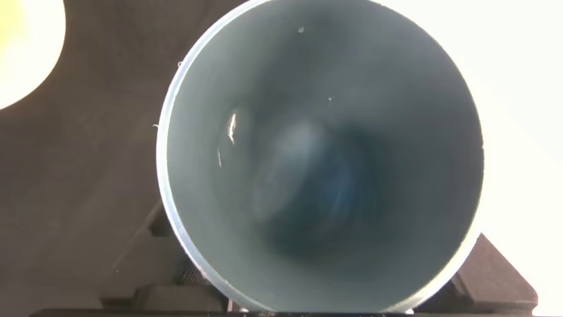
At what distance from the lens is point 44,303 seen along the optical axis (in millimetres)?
204

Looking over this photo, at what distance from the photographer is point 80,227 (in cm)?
21.5

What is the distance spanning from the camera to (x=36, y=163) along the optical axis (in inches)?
7.44

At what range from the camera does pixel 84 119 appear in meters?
0.207

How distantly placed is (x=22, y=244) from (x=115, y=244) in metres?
0.061

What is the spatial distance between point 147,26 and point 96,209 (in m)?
0.152

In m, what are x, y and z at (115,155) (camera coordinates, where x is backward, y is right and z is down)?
(-0.227, -0.131, -0.005)

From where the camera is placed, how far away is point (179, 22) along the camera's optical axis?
9.93 inches

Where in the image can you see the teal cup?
(321, 154)

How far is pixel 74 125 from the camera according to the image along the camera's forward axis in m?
0.202

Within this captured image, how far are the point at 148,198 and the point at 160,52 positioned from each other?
12.7 cm

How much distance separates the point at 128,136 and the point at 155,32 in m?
0.089

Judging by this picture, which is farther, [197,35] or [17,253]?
[197,35]

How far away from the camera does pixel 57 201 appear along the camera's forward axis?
20.1cm

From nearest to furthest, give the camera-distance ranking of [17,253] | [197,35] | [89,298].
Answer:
1. [17,253]
2. [89,298]
3. [197,35]

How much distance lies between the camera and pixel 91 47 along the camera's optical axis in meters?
0.203

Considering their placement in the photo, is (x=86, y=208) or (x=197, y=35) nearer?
(x=86, y=208)

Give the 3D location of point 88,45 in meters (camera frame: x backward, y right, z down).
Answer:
(-0.202, -0.136, -0.083)
